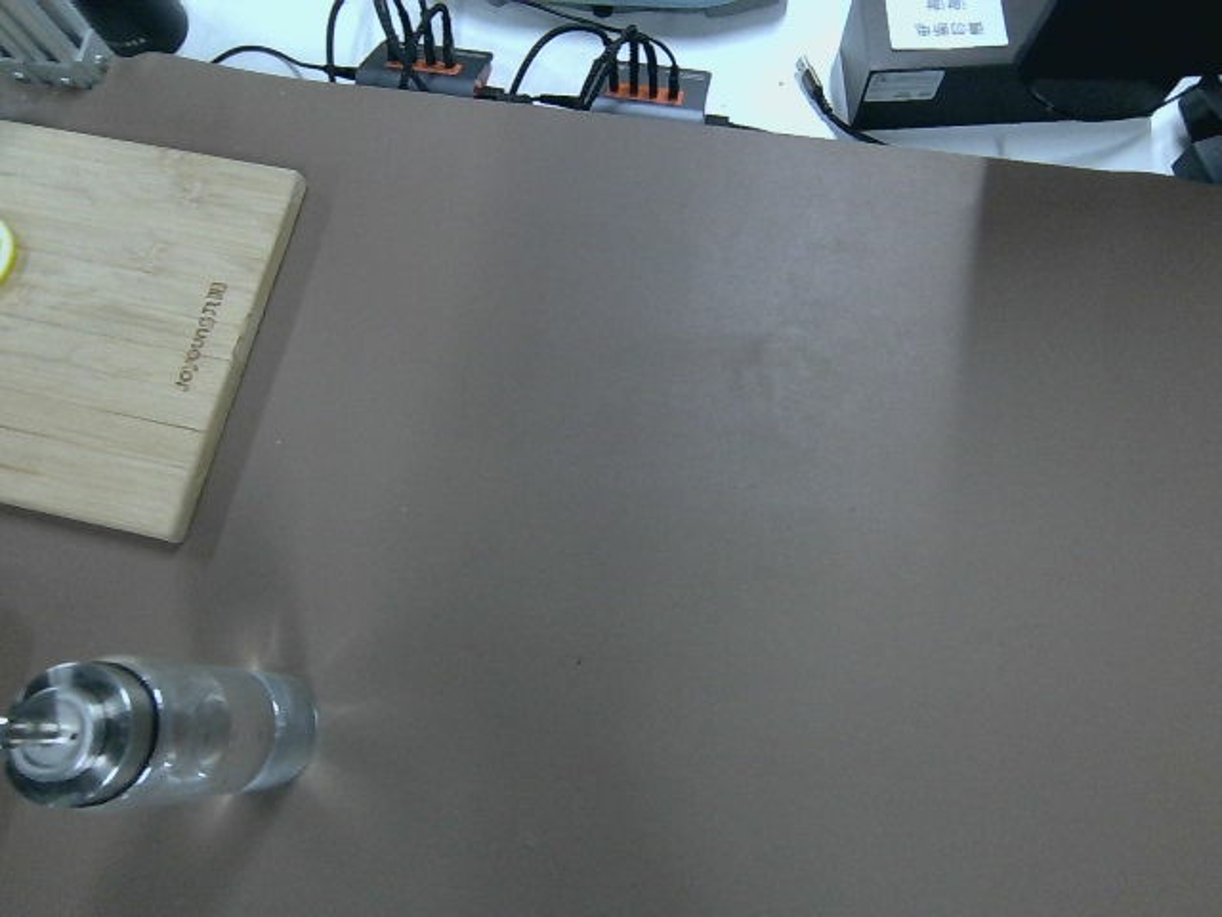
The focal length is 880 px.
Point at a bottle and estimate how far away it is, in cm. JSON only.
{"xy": [121, 730], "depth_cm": 32.2}
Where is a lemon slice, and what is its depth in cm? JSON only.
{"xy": [6, 234], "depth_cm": 54.1}
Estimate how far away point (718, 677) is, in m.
0.472
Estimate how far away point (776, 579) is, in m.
0.484
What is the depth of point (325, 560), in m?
0.500
